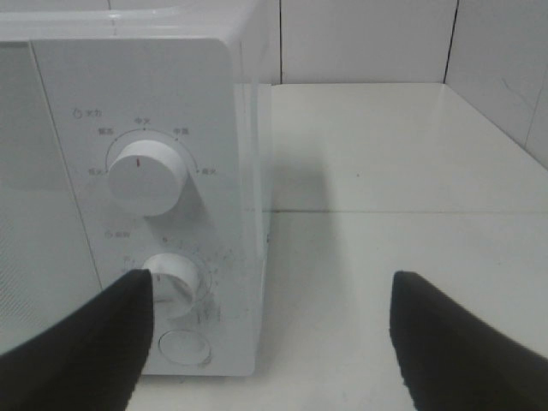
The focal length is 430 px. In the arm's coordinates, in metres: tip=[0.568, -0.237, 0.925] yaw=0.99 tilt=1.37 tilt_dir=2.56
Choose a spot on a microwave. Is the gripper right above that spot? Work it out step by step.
Microwave: pixel (135, 100)
Going straight down, the gripper lands: below the picture
Gap right in the picture ≈ -0.065 m
Gap up in the picture ≈ 0.118 m
Picture right, in the arm's axes = (cos(yaw), sin(yaw)) = (cos(0.99), sin(0.99)) = (0.549, 0.836)
Picture up, in the arm's axes = (-sin(yaw), cos(yaw)) = (-0.836, 0.549)
Move = gap right * picture right + gap up * picture up = -0.065 * (0.549, 0.836) + 0.118 * (-0.836, 0.549) = (-0.134, 0.010) m
Goal = tip + move = (0.568, -0.237) + (-0.134, 0.010) = (0.434, -0.227) m
Length of the move = sqrt((-0.134)^2 + 0.010^2) = 0.134 m
Lined up (within 0.02 m)? 0.134 >= 0.02, so no
